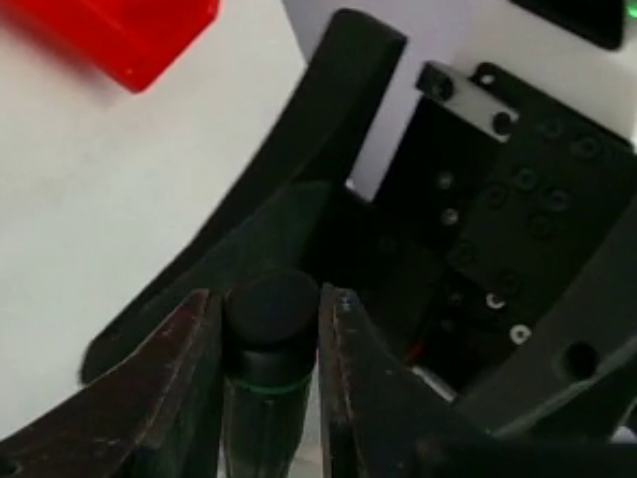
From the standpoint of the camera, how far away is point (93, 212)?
0.478 metres

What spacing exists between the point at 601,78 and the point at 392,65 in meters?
0.053

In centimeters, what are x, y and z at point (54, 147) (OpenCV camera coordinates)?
(-14.6, -5.1, 46.1)

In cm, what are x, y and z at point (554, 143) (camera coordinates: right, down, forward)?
(5.8, -2.4, 20.9)

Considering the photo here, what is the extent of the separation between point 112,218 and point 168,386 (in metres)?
0.408

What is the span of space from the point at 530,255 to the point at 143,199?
0.343 meters

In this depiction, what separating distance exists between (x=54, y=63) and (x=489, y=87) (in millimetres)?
317

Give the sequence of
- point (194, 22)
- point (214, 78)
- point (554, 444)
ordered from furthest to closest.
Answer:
point (214, 78) → point (194, 22) → point (554, 444)

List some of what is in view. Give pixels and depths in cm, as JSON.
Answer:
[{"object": "handle", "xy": [257, 440], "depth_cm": 15.2}]

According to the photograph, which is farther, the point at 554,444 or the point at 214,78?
the point at 214,78

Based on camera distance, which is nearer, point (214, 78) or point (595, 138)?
point (595, 138)

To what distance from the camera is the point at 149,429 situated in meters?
0.084

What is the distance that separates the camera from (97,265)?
475 mm

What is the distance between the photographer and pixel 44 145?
453mm

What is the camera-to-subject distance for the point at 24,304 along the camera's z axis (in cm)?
42.8

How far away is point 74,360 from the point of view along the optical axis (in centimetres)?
45.1

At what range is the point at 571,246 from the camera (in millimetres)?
207

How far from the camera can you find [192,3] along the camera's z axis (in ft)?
1.565
